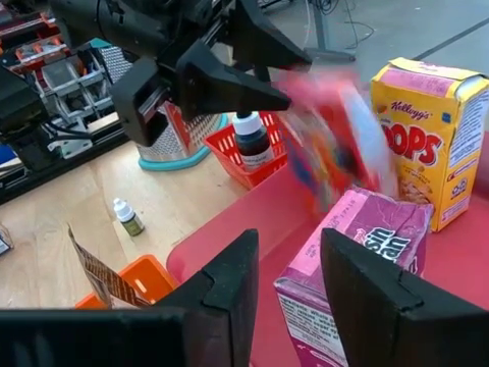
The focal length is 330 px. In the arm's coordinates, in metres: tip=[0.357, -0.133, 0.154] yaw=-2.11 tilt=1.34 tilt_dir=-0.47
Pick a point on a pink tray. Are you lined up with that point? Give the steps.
Pink tray: at (484, 251)
Going straight down, the gripper lands at: (308, 308)
Gap right in the picture ~ 0.134 m
Gap up in the picture ~ 0.105 m
Picture right, in the arm's axes = (cos(yaw), sin(yaw)) = (cos(-2.11), sin(-2.11)) = (-0.513, -0.858)
Picture up, in the arm's axes = (-sin(yaw), cos(yaw)) = (0.858, -0.513)
Move = gap right * picture right + gap up * picture up = 0.134 * (-0.513, -0.858) + 0.105 * (0.858, -0.513) = (0.021, -0.169) m
Goal = tip + move = (0.357, -0.133) + (0.021, -0.169) = (0.378, -0.302) m
Length of the move = sqrt(0.021**2 + (-0.169)**2) = 0.170 m
Lined up (within 0.02 m)? 0.170 >= 0.02, so no
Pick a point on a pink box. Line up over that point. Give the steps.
Pink box: at (384, 223)
Going straight down, the gripper lands at: (308, 308)
Gap right in the picture ~ 0.040 m
Gap up in the picture ~ 0.034 m
Picture right, in the arm's axes = (cos(yaw), sin(yaw)) = (cos(-2.11), sin(-2.11)) = (-0.513, -0.858)
Picture up, in the arm's axes = (-sin(yaw), cos(yaw)) = (0.858, -0.513)
Move = gap right * picture right + gap up * picture up = 0.040 * (-0.513, -0.858) + 0.034 * (0.858, -0.513) = (0.009, -0.052) m
Goal = tip + move = (0.357, -0.133) + (0.009, -0.052) = (0.366, -0.185) m
Length of the move = sqrt(0.009**2 + (-0.052)**2) = 0.053 m
Lined up already (within 0.02 m)? 0.053 >= 0.02, so no
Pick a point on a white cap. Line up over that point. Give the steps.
White cap: at (249, 123)
Going straight down, the gripper lands at: (308, 308)
Gap right in the picture ~ -0.033 m
Gap up in the picture ~ 0.217 m
Picture right, in the arm's axes = (cos(yaw), sin(yaw)) = (cos(-2.11), sin(-2.11)) = (-0.513, -0.858)
Picture up, in the arm's axes = (-sin(yaw), cos(yaw)) = (0.858, -0.513)
Move = gap right * picture right + gap up * picture up = -0.033 * (-0.513, -0.858) + 0.217 * (0.858, -0.513) = (0.203, -0.083) m
Goal = tip + move = (0.357, -0.133) + (0.203, -0.083) = (0.560, -0.216) m
Length of the move = sqrt(0.203**2 + (-0.083)**2) = 0.219 m
Lined up already (within 0.02 m)? 0.219 >= 0.02, so no
